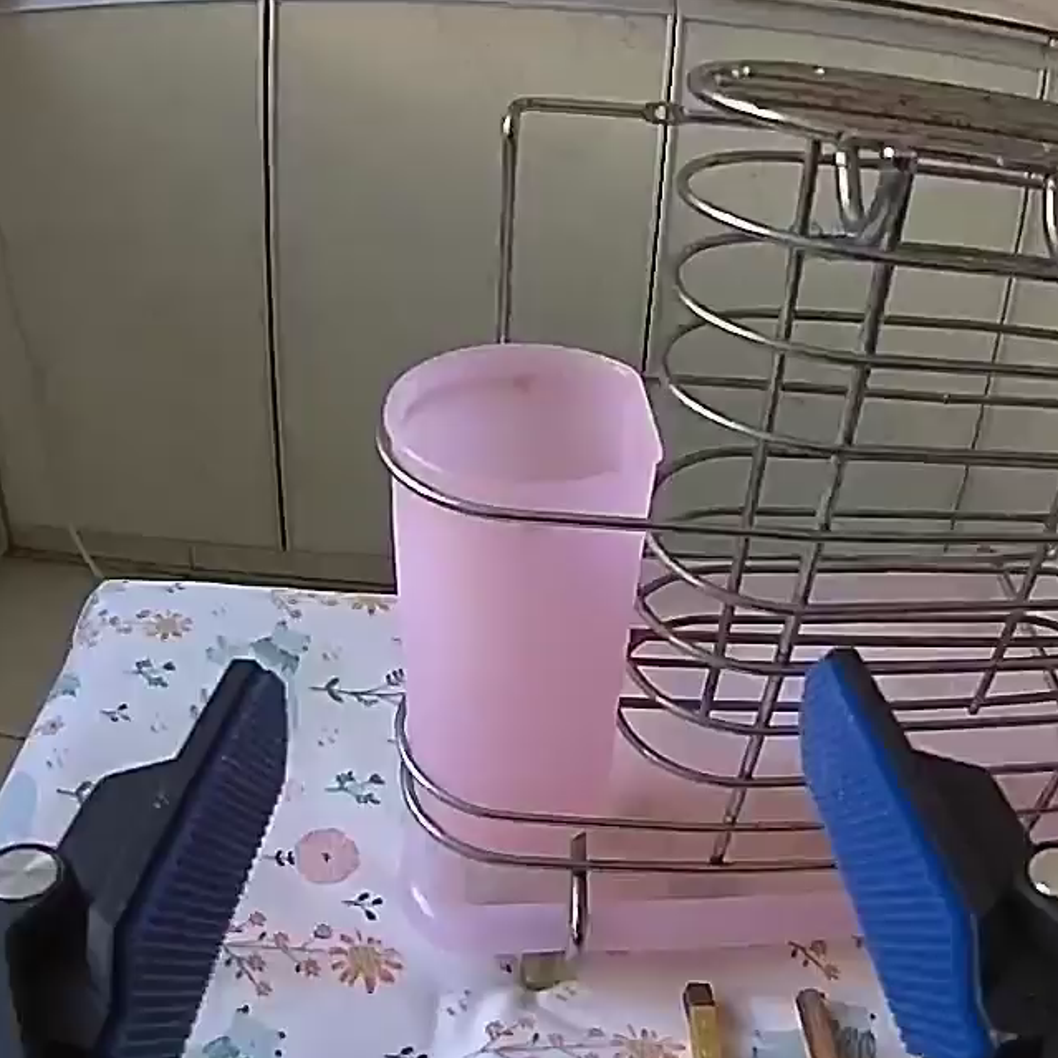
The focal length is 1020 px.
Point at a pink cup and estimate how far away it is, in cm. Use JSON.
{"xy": [517, 615], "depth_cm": 21.4}
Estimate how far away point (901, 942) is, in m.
0.078
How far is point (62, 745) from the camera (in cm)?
31.2
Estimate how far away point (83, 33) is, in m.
0.911
